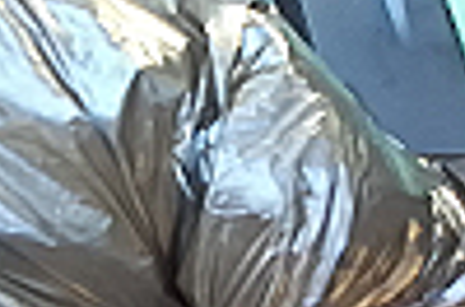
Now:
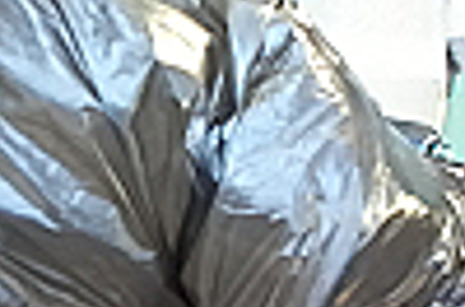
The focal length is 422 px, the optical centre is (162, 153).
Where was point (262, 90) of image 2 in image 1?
moved
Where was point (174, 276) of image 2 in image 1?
moved
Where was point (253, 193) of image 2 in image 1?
moved
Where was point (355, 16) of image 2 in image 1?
out of view
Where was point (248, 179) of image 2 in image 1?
moved
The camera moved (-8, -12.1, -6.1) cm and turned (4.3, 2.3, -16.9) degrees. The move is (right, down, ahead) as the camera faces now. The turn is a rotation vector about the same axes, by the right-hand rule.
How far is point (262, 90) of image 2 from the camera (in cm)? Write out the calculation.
Match in image 1: it moved, so can't triangulate
Depth ~ 12.6 cm
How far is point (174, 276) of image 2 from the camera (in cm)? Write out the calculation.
Match in image 1: it moved, so can't triangulate
Depth ~ 13.3 cm
